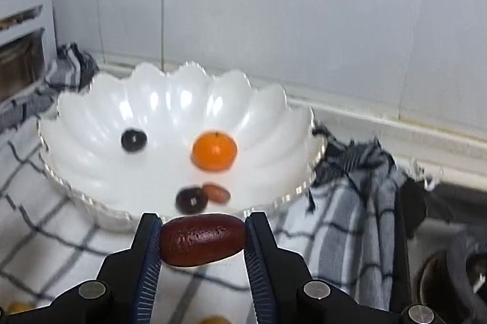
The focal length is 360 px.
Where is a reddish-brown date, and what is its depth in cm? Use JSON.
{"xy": [202, 239], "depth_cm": 11.3}
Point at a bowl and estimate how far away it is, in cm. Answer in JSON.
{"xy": [116, 184], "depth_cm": 35.2}
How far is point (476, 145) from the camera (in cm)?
38.2
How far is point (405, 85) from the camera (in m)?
0.403
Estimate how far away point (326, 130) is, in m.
0.438
